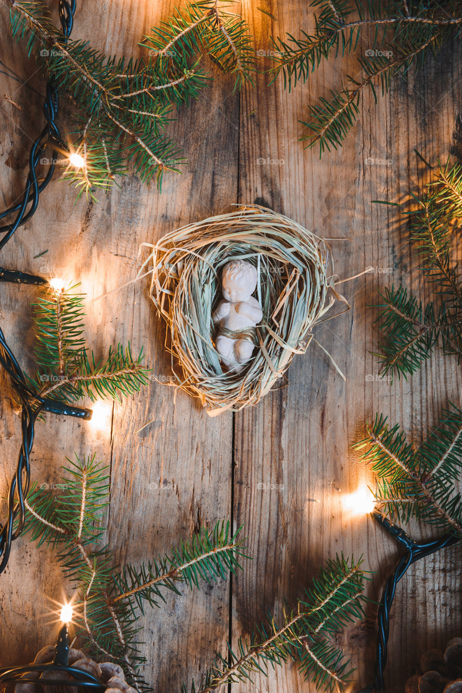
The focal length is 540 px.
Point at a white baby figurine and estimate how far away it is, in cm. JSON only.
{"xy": [238, 315], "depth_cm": 31.4}
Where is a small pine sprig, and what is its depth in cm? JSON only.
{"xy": [74, 358], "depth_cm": 32.9}
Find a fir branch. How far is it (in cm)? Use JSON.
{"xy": [350, 93], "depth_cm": 34.1}
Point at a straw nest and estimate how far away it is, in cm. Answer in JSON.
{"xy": [274, 291], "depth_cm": 33.0}
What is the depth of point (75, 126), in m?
0.337
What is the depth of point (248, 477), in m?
0.340
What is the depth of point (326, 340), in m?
0.346
